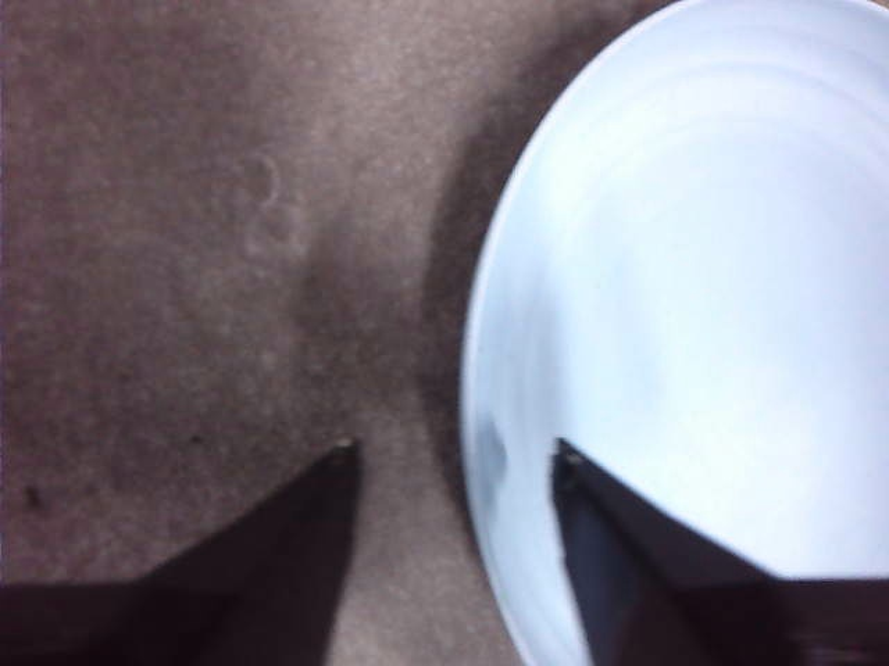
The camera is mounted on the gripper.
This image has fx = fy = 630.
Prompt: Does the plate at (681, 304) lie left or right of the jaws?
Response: Right.

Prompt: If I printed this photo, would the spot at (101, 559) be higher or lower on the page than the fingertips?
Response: Lower.

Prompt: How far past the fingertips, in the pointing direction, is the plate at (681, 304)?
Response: About 5.5 cm.

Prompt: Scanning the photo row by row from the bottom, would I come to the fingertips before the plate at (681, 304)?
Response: Yes.

